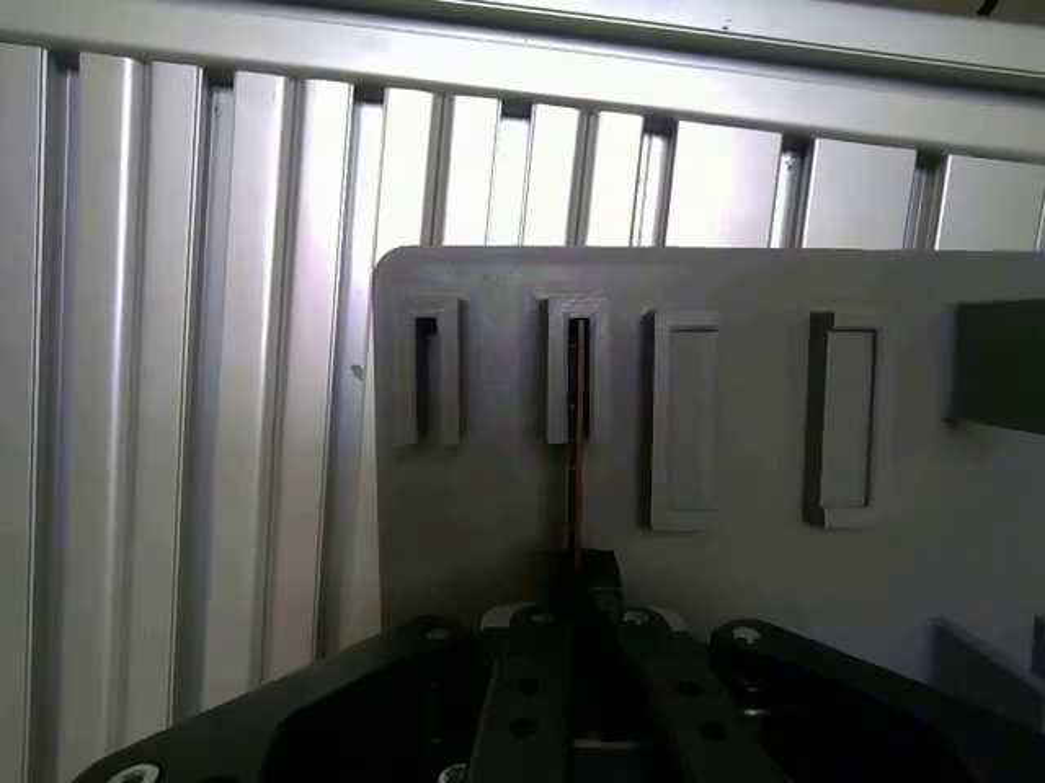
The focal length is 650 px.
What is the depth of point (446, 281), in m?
0.167
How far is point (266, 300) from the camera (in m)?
0.176
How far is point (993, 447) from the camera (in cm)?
18.2
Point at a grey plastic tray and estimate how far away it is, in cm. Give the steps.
Location: (872, 526)
Edge pixels: (708, 628), (712, 249)
Size in pixels = √((712 − 708)² + (628 − 249)²) = 379 px
Real size ≈ 10.5 cm
Depth = focal length × real size / size in pixels = 650 × 10.5 / 379 = 18.0 cm
